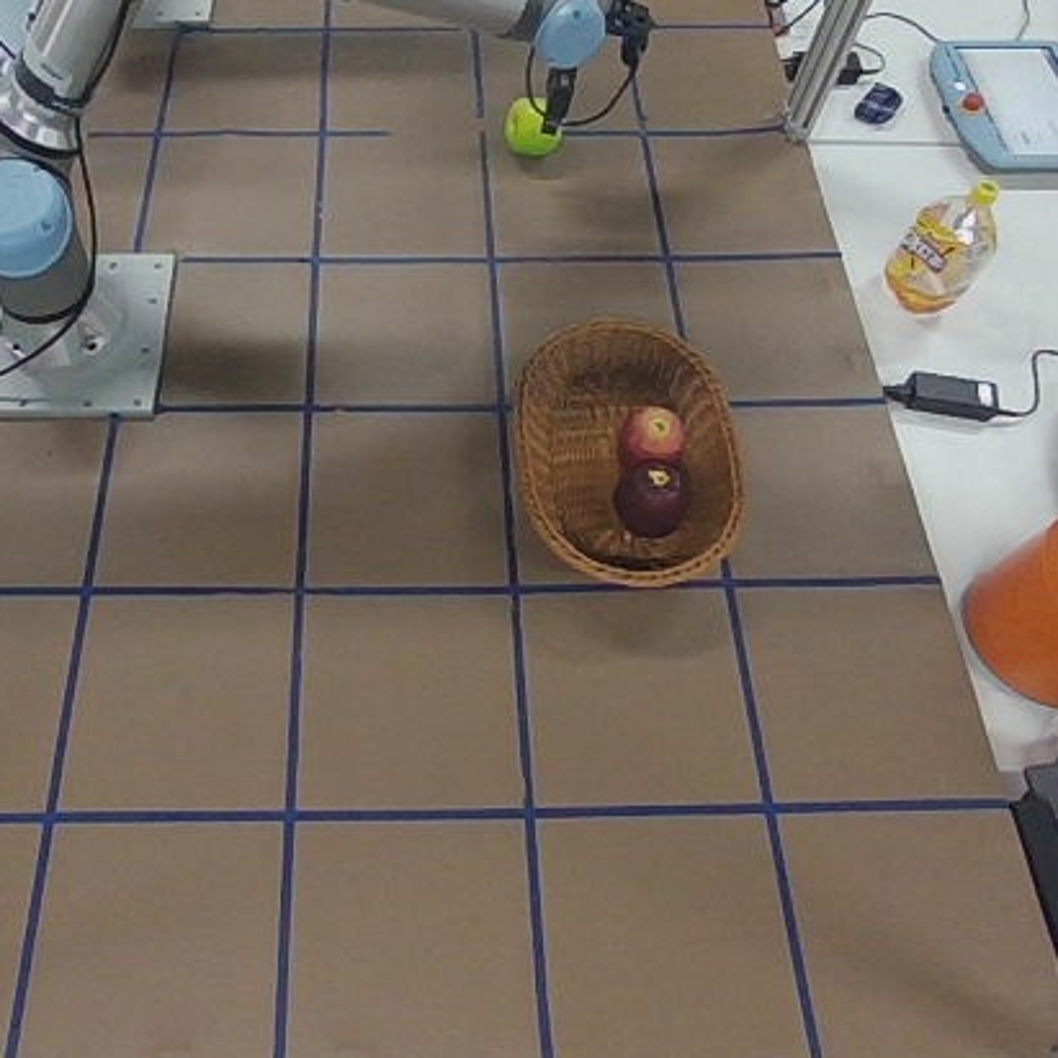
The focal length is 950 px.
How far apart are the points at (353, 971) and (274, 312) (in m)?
0.775
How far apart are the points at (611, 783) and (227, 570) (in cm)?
47.0
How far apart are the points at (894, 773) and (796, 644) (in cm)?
15.2
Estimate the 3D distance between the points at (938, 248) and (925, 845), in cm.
76.4
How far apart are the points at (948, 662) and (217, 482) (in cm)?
83.4
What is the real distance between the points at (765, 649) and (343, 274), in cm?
70.5
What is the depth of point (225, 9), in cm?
156.0
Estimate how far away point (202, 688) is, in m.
1.008
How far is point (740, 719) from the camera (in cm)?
98.6
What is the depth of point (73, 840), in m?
0.933
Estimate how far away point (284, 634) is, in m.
1.037
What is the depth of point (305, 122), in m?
1.432
